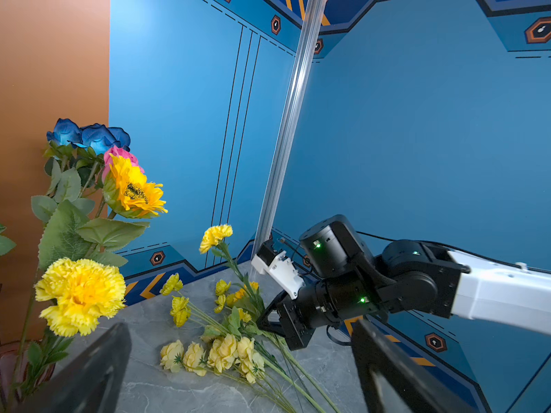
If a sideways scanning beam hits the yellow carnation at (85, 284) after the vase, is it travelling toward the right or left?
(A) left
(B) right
B
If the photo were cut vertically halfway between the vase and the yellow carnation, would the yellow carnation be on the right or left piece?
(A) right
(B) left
A
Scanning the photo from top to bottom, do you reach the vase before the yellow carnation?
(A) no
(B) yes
A
